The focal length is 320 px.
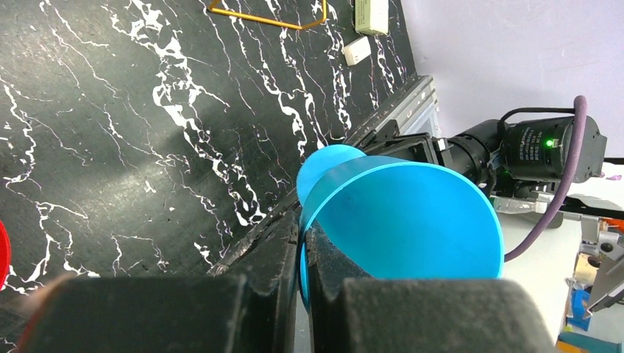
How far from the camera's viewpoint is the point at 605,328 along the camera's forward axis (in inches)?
86.87

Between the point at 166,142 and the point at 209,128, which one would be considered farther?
the point at 209,128

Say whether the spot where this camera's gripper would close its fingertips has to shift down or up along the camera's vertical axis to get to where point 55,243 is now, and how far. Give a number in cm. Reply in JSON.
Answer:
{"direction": "down", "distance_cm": 4.0}

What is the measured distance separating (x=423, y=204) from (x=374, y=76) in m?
0.490

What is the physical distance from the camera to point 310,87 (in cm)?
48.9

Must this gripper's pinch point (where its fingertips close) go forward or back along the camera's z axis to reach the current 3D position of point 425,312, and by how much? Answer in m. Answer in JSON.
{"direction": "back", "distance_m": 0.118}

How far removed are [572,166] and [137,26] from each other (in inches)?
16.23

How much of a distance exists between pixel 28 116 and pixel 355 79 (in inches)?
17.92

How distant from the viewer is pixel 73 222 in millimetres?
294

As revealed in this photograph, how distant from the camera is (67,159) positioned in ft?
0.935

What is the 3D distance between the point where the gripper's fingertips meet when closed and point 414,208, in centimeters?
6.6

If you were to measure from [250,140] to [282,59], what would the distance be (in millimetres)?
124

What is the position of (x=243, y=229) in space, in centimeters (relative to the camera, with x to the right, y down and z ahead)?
(-8.4, 6.7, 43.1)

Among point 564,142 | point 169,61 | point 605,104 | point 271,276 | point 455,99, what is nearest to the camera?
point 271,276

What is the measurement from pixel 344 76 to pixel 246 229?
306 mm

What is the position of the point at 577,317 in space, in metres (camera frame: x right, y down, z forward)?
(1.964, 0.999, 2.278)

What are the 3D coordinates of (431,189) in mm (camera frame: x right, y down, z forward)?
(61, 5, 154)

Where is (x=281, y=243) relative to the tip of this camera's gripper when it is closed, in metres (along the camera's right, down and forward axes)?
(-0.006, 0.002, -0.048)

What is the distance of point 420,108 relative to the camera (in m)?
0.740

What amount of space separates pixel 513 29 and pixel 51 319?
2.485 feet

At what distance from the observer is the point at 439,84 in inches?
29.51

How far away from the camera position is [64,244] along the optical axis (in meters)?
0.290

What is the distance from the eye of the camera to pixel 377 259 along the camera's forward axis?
187mm

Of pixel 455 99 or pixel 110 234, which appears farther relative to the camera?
pixel 455 99

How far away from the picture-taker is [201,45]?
1.184ft

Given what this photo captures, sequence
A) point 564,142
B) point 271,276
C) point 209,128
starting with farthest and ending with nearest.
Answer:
point 209,128
point 564,142
point 271,276
